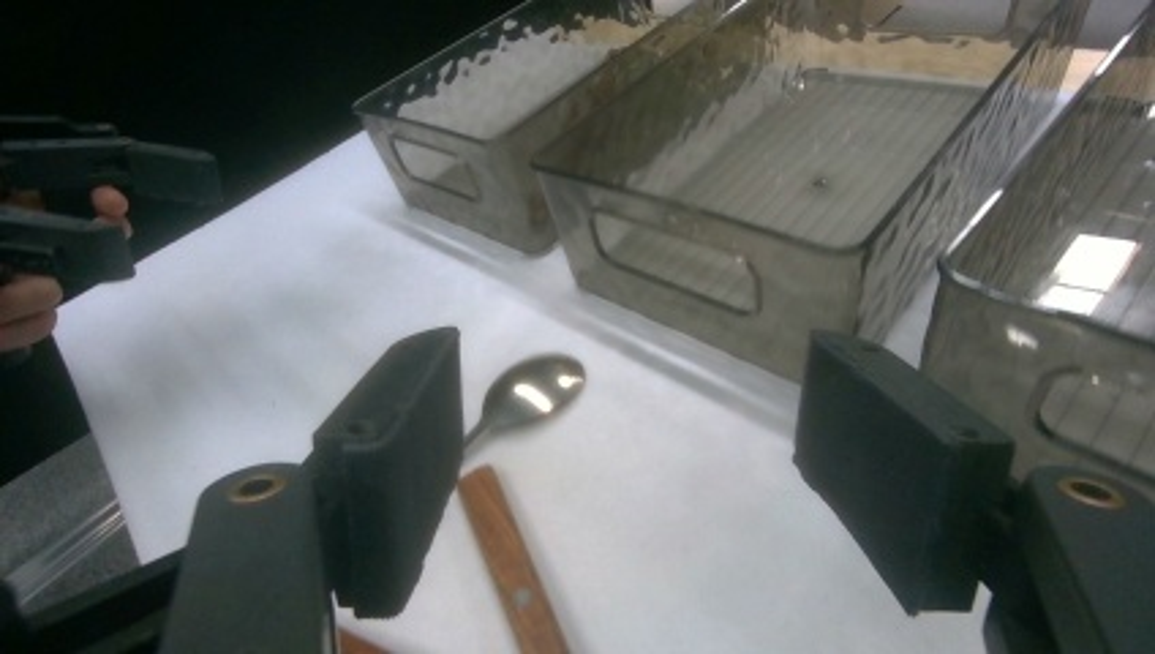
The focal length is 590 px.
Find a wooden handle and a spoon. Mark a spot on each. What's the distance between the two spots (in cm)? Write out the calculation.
Wooden handle: at (478, 486), depth: about 23.5 cm
Spoon: at (540, 385), depth: about 27.6 cm
Offset across the image: about 4.2 cm
Depth offset = 27.6 - 23.5 = 4.1 cm
Total distance = sqrt(offset across the image^2 + depth offset^2) = sqrt(4.2^2 + 4.1^2) = 5.9 cm
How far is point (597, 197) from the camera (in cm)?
24.9
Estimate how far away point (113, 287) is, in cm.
45.4
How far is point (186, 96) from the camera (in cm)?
72.8
